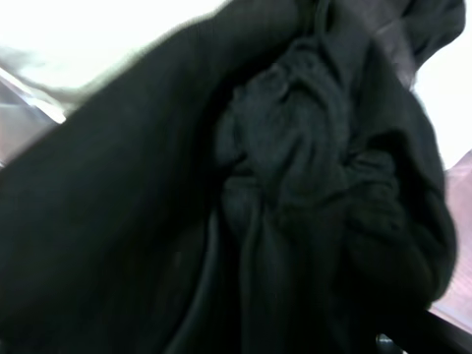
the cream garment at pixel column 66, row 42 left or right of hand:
Left.
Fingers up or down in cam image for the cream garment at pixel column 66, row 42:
Up.
